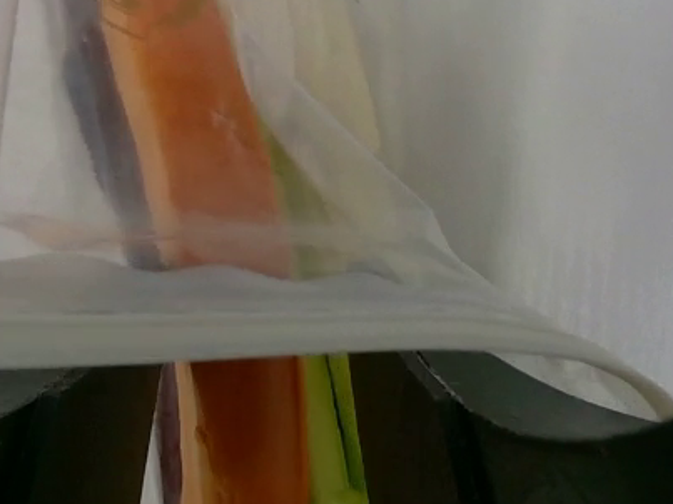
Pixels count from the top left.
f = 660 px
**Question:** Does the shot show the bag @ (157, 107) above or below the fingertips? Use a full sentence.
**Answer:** The bag @ (157, 107) appears above the fingertips in the shot.

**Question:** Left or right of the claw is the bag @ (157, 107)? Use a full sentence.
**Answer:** Compared with the jaws, the bag @ (157, 107) is off to the left.

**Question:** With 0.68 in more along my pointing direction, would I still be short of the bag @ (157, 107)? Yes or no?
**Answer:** yes

